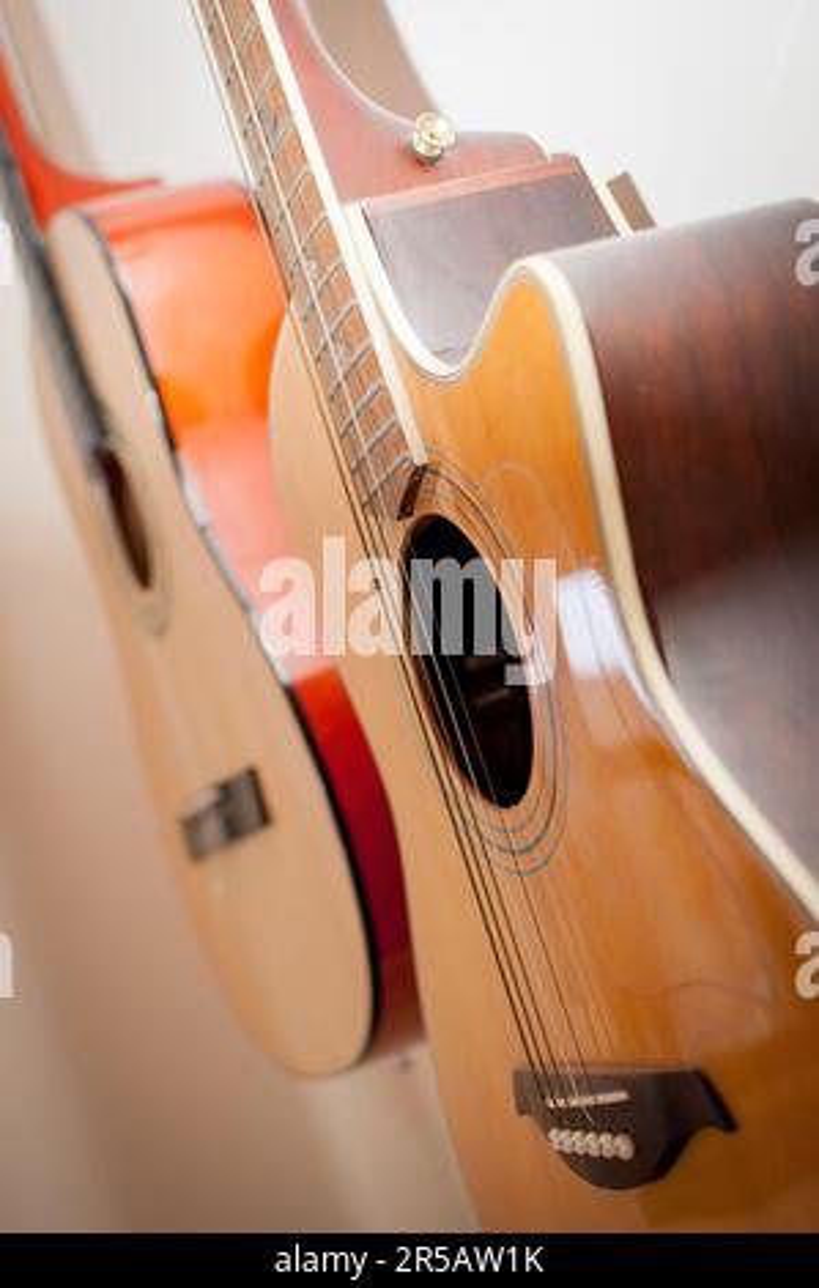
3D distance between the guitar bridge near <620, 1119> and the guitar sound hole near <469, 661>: 0.192 meters.
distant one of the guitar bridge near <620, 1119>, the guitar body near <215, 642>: The guitar body.
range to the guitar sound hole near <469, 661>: 0.803 meters.
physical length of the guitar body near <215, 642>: 0.400 meters.
